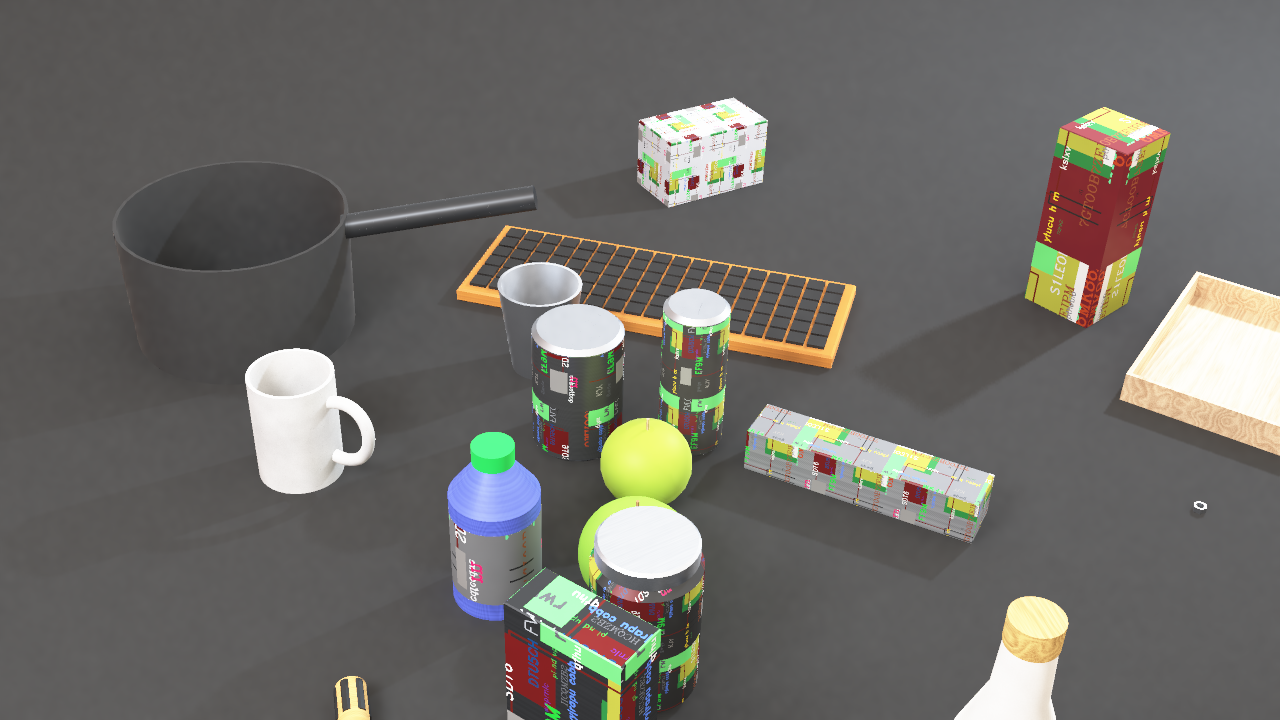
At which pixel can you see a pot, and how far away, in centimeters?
(252, 232), 141.1 centimeters

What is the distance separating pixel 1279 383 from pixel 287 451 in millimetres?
862

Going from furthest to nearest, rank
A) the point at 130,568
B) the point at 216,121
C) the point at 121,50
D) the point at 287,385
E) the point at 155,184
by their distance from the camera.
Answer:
the point at 121,50, the point at 216,121, the point at 155,184, the point at 287,385, the point at 130,568

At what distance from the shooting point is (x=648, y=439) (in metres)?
1.125

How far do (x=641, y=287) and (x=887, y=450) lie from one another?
33.3 centimetres

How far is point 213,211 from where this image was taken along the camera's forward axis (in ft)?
4.555

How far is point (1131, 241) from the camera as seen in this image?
1.371 meters

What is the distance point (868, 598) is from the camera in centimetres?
108.2

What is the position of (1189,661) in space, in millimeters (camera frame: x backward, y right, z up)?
(-1038, 386, -212)

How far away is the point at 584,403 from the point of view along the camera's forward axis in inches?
45.92

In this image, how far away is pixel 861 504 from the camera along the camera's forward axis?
1.164 metres

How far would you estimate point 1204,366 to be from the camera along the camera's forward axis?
1.337 m

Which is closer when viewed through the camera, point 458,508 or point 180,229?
point 458,508

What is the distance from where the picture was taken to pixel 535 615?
805 mm

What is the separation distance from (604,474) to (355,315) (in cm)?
35.7

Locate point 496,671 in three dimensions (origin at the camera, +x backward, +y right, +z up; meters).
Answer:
(-1.012, -0.098, -0.213)

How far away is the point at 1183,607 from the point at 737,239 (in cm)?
60.3

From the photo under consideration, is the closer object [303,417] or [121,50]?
[303,417]
